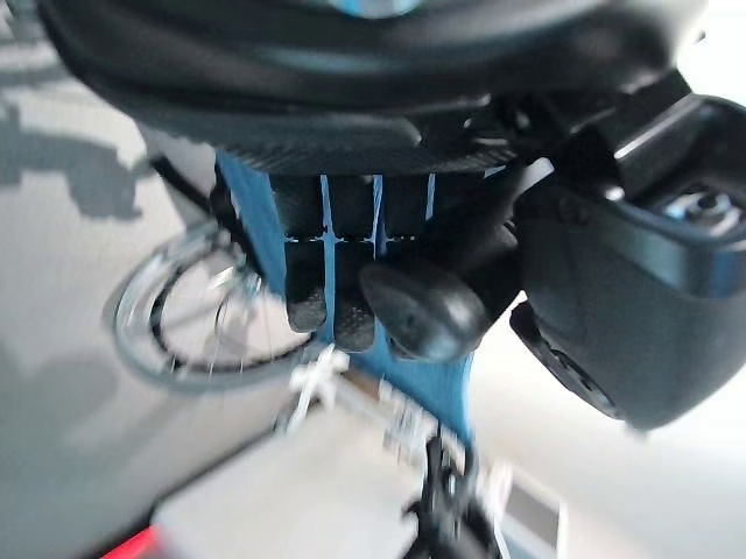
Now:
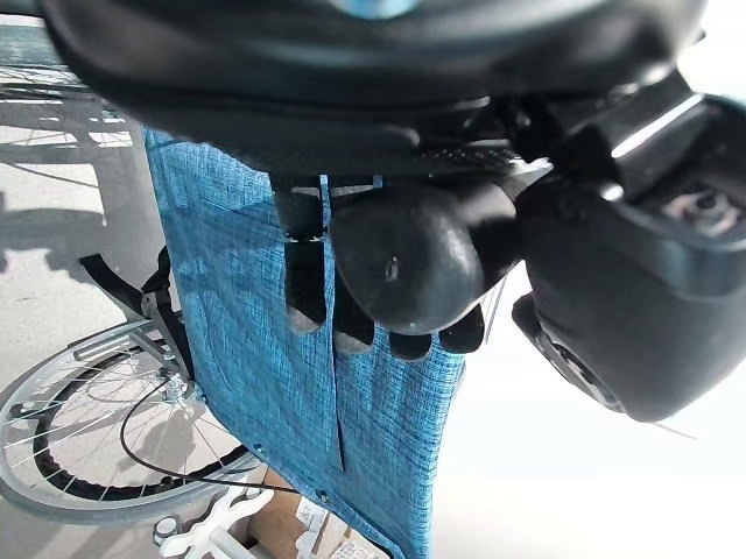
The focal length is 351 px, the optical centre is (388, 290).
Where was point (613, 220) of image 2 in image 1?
on the gripper
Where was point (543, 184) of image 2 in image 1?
on the gripper
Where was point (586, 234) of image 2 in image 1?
on the gripper
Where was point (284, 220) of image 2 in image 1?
on the gripper
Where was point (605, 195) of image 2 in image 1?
on the gripper
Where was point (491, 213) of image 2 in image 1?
moved
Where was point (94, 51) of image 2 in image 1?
on the gripper
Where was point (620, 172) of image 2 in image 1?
on the gripper
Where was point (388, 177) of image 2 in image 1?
on the gripper
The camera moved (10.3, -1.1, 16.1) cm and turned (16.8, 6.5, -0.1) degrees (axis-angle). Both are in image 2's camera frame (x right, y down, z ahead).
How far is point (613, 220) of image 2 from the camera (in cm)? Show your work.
In image 1: it moves with the camera, so can't triangulate
Estimated depth ≈ 5.5 cm
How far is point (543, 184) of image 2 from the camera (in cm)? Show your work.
In image 1: it moves with the camera, so can't triangulate
Estimated depth ≈ 6.8 cm
